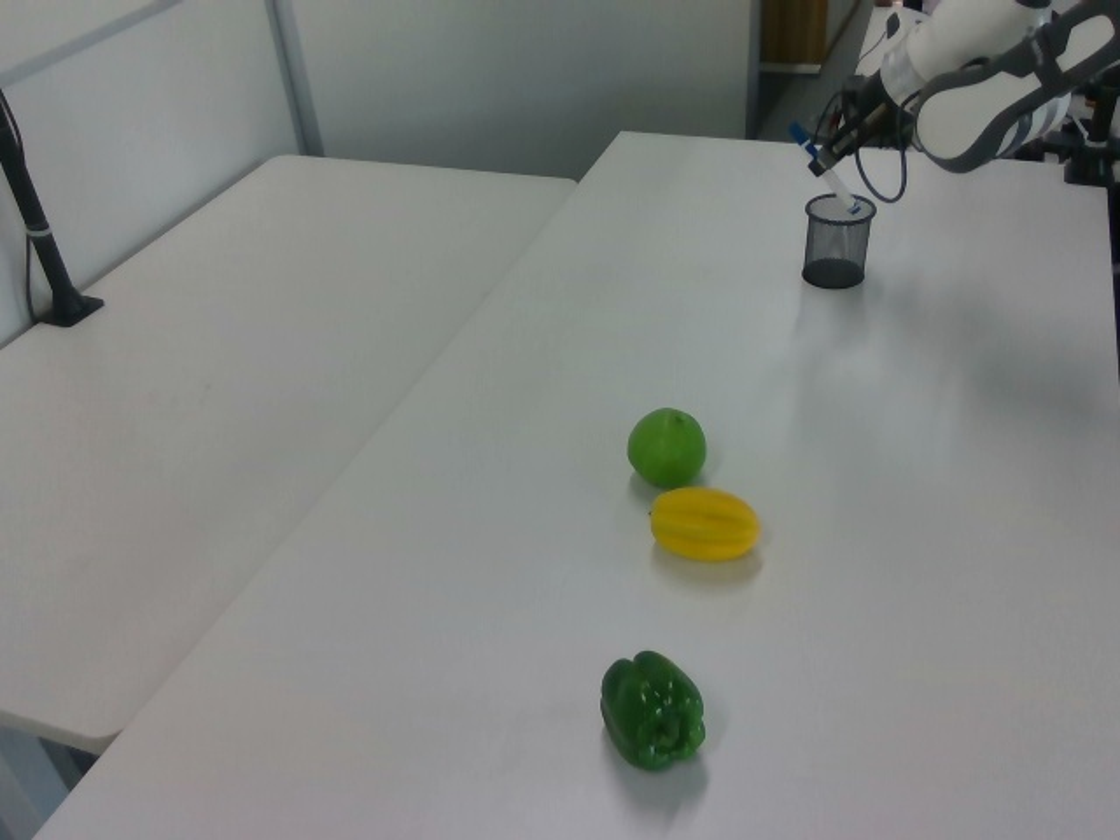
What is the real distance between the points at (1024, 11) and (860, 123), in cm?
23.5
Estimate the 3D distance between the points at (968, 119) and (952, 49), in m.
0.119
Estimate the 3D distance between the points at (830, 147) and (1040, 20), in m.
0.274
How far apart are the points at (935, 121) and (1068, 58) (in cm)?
13.7
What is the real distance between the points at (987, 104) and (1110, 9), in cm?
13.2
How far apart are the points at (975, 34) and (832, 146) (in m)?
0.220
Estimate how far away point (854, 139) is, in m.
1.281
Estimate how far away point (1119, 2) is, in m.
0.925
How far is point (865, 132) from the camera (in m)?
1.266
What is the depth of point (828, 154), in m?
1.303
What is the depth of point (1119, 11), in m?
0.926
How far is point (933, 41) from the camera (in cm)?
113.7
